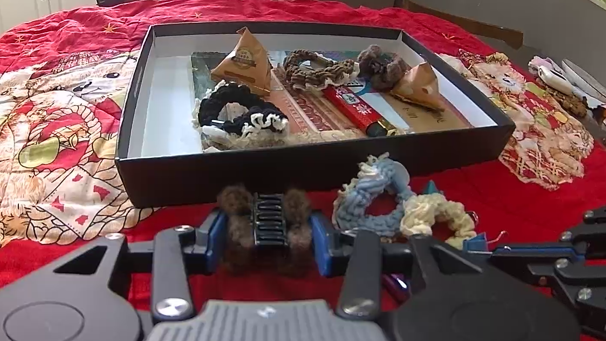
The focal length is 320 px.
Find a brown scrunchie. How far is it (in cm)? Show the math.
Position in the image: (331, 70)
Edges: (284, 69), (355, 69)
Apparent size = 355 - 284 = 71 px
Physical size ≈ 6.8 cm
Distance from the camera = focal length * physical size / apparent size = 320 * 6.8 / 71 = 30.6 cm
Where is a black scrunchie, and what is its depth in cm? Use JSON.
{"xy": [231, 93], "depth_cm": 23.9}
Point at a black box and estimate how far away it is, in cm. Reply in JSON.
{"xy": [160, 162], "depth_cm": 16.1}
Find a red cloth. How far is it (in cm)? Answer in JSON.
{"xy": [533, 213], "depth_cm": 19.4}
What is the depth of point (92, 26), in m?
0.41
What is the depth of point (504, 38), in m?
0.76
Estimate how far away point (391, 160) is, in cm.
20.3
